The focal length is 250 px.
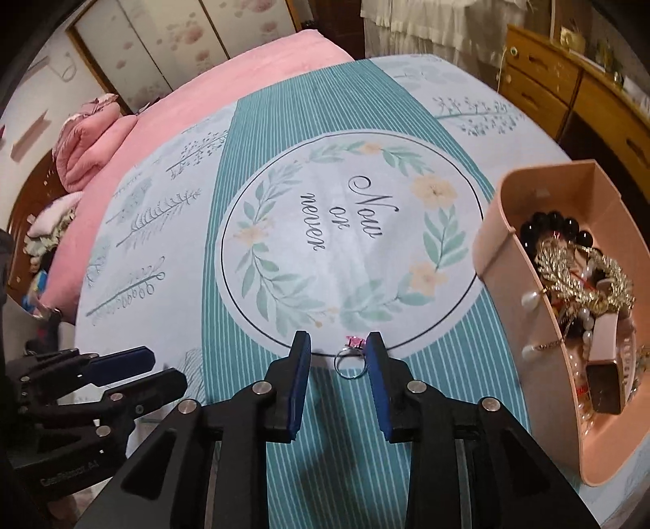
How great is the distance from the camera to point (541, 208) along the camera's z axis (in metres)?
0.124

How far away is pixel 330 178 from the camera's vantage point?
184 mm

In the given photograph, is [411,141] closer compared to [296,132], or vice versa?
[411,141]

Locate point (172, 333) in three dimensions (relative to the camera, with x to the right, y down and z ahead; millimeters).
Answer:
(-127, 41, 160)

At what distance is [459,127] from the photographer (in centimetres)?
18.5

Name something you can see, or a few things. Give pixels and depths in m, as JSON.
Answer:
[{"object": "teal-striped tablecloth", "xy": [243, 243], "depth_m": 0.177}, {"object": "pink stone", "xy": [350, 357], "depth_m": 0.130}, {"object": "pink bed cover", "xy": [203, 97], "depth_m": 0.767}, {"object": "pink tray", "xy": [504, 260], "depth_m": 0.099}]

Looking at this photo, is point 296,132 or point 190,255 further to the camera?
point 296,132

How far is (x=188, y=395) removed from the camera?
138mm

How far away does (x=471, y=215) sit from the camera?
0.148 m

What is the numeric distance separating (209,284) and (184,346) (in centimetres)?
5.0

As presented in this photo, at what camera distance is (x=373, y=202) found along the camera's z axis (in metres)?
0.167

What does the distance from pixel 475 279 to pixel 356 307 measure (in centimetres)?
7.3

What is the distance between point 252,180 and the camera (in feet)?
0.674

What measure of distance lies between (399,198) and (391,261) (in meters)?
0.050

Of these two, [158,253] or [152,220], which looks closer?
[158,253]

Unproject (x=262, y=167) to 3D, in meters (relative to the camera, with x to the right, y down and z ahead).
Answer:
(-0.069, -0.106, 0.211)

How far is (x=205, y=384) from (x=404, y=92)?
0.348m

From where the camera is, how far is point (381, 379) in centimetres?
8.6
